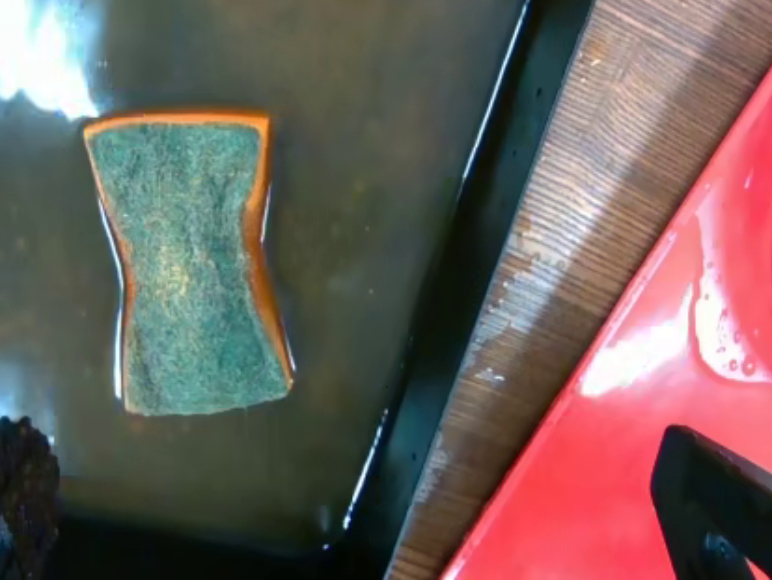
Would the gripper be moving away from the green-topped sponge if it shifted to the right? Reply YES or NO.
YES.
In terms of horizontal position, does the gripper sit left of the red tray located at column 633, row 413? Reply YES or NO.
YES.
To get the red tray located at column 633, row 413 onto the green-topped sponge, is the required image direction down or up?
up
